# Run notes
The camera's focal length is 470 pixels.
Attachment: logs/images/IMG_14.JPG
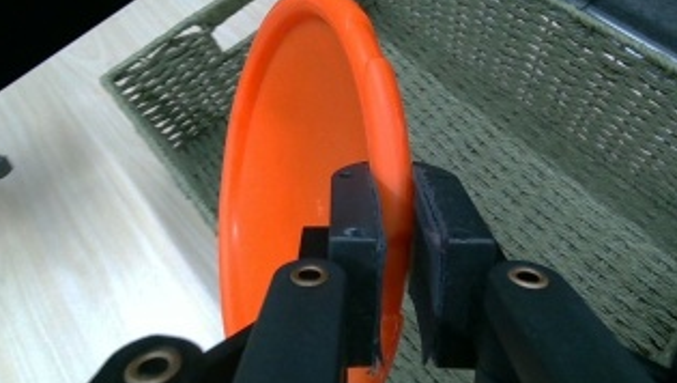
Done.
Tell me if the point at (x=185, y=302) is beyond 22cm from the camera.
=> Yes
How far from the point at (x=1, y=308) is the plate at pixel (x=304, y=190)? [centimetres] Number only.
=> 35.6
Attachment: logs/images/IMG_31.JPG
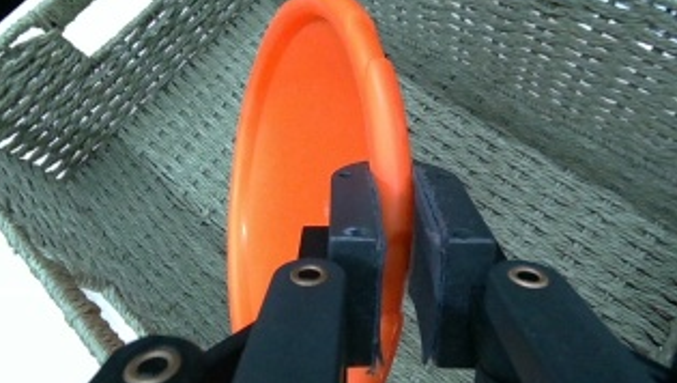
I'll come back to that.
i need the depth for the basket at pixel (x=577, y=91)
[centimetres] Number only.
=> 26.7
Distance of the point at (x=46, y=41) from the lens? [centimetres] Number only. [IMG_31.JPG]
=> 28.9
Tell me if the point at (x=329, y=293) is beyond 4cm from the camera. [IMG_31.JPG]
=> Yes
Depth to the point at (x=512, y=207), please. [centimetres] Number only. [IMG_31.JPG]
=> 28.6
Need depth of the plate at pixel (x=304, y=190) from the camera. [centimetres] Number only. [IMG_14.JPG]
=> 20.9
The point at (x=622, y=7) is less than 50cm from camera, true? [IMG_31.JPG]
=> Yes
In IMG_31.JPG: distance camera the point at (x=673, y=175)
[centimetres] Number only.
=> 26.6
